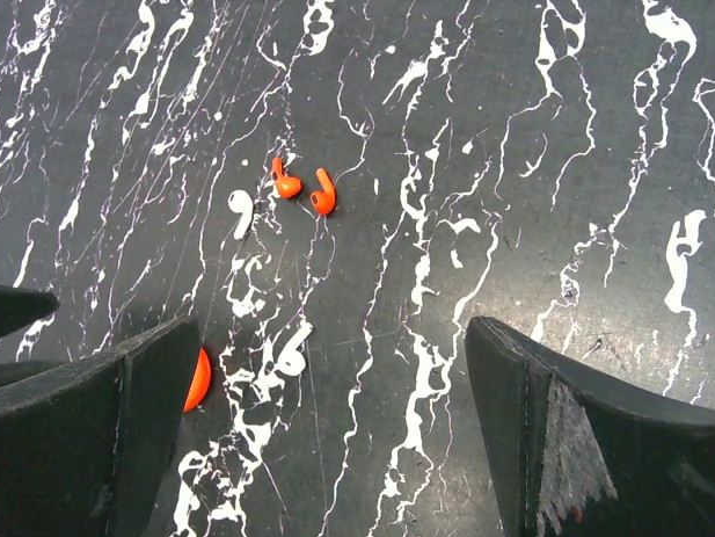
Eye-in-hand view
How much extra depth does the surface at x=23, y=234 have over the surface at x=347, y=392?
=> It's 5 in farther away.
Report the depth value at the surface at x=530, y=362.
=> The depth is 4 in.
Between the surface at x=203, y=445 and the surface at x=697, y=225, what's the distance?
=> Looks like 12 in.
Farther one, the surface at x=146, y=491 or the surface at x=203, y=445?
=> Probably the surface at x=203, y=445.
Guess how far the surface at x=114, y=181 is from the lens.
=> 14 in or so.
